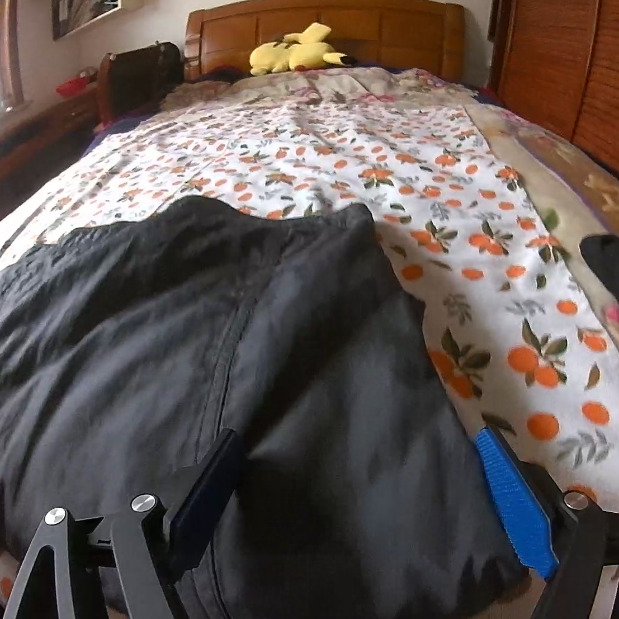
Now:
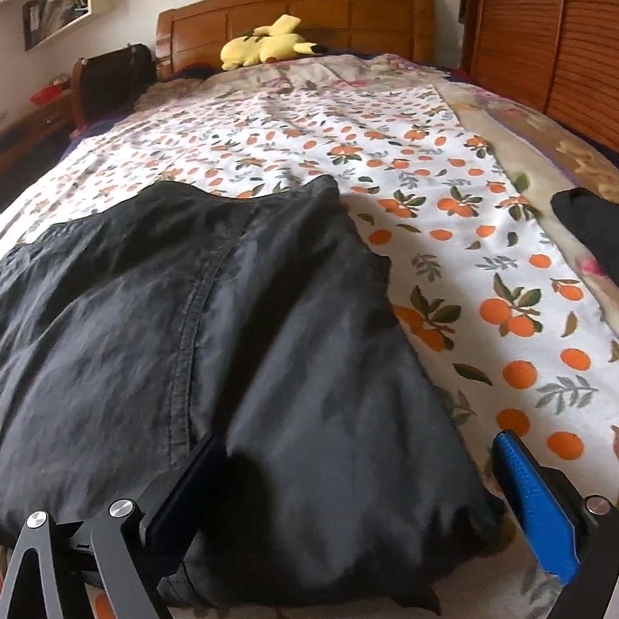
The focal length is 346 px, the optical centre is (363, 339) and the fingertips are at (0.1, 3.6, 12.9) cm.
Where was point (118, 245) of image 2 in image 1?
[149, 265]
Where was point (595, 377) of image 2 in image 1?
[612, 432]
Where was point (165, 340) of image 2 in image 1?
[198, 370]
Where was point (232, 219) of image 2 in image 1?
[267, 245]
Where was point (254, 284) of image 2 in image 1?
[290, 318]
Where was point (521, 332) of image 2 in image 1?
[546, 382]
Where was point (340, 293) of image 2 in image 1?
[375, 334]
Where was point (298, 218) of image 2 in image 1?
[334, 251]
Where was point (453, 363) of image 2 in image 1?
[480, 411]
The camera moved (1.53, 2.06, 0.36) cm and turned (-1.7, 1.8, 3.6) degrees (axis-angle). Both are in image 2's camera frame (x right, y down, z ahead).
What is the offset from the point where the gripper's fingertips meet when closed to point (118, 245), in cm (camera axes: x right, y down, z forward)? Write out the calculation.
Match in image 1: (149, 265)
Lens distortion: too large to triangulate
Estimated depth ≈ 20.8 cm
Right of the camera ≈ -18.7 cm
Down from the camera ≈ -7.2 cm
Offset = (right, down, depth) − fingertips = (-18.7, -7.2, 20.8) − (0.1, 3.6, 12.9) = (-18.8, -10.8, 7.9) cm
Would closing now pinch that exact spot? no
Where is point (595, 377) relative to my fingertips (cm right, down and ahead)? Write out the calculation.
Match in image 1: (612, 432)
Lens distortion: too large to triangulate
Estimated depth ≈ 17.4 cm
Right of the camera ≈ 14.0 cm
Down from the camera ≈ 2.3 cm
Offset = (right, down, depth) − fingertips = (14.0, 2.3, 17.4) − (0.1, 3.6, 12.9) = (13.9, -1.3, 4.5) cm
Would closing now pinch that exact spot? no
